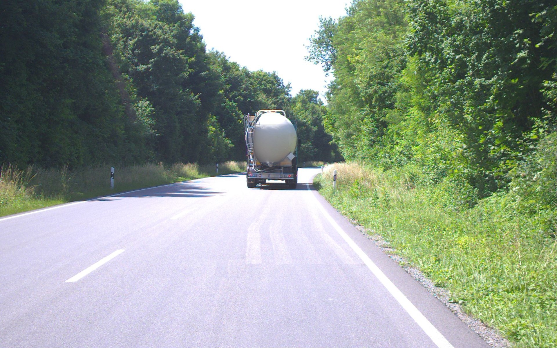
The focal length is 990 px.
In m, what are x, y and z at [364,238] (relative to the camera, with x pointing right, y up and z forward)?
(1.67, -1.28, 18.83)

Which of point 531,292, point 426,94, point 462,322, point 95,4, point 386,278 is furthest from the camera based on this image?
point 95,4

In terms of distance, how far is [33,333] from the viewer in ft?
28.1

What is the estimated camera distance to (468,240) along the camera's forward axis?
698 inches

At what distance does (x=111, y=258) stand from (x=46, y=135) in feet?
108

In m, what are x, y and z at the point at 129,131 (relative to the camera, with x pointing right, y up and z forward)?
(-10.19, 2.67, 68.89)

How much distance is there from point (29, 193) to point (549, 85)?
1584 centimetres

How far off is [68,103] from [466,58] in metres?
21.8

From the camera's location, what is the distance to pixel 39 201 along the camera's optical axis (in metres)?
29.3

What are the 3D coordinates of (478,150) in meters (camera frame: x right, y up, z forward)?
(6.10, 0.59, 30.05)

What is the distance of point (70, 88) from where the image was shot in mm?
51886

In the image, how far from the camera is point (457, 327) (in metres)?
9.04

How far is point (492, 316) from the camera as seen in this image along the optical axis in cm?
987

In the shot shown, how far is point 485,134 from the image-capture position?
2991cm

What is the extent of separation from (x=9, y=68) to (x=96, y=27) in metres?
11.3

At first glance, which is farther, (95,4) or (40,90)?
(95,4)

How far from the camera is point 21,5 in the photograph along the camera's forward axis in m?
39.0

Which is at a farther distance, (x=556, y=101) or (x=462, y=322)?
(x=556, y=101)

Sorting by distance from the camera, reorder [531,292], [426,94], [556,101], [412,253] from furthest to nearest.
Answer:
[426,94] > [556,101] > [412,253] > [531,292]

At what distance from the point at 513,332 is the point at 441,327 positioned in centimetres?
65

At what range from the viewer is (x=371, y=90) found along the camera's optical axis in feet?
202

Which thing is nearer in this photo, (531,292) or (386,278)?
(531,292)

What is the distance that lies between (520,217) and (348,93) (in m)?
55.2
